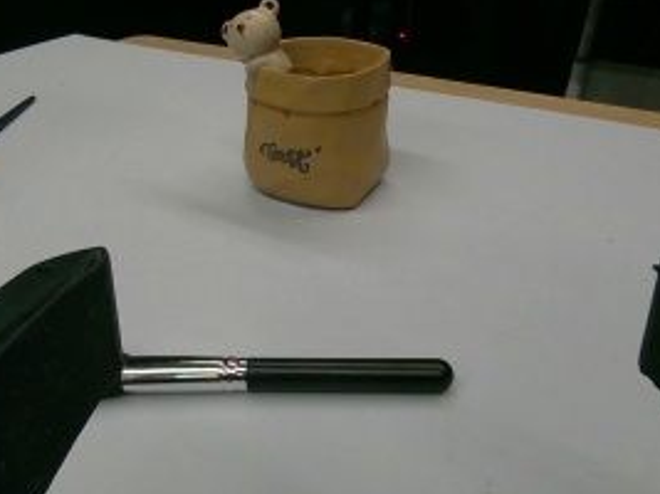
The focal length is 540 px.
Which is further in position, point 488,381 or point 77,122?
point 77,122

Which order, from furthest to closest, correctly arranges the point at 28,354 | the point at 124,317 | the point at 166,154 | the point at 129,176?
the point at 166,154 > the point at 129,176 > the point at 124,317 > the point at 28,354

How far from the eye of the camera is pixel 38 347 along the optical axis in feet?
0.214

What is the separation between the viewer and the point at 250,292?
0.807 feet

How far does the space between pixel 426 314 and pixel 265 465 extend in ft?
0.305

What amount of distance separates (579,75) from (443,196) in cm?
145.0

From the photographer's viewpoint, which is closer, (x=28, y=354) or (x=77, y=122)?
(x=28, y=354)

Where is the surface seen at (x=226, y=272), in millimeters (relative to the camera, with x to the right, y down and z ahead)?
(-50, 12, 259)

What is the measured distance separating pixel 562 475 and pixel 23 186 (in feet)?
1.110

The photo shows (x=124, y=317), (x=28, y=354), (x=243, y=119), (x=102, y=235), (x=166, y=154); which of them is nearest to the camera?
(x=28, y=354)

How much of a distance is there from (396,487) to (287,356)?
59 mm

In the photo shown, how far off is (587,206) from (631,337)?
0.345 ft

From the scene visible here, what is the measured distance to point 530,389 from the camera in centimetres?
19.4

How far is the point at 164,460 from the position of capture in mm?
176

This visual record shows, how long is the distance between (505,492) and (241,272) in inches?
5.87

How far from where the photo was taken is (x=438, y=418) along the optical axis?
0.185m

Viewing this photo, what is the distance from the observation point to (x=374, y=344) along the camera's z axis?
21.5 cm

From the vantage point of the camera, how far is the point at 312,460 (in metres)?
0.174

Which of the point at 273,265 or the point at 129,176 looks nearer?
the point at 273,265

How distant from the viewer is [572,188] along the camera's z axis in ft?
1.029

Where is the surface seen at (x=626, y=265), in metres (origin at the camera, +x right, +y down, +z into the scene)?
(0.139, 0.009, 0.251)

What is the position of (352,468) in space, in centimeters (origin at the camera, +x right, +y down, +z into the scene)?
(0.7, 7.1, 17.1)

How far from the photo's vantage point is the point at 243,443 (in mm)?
180
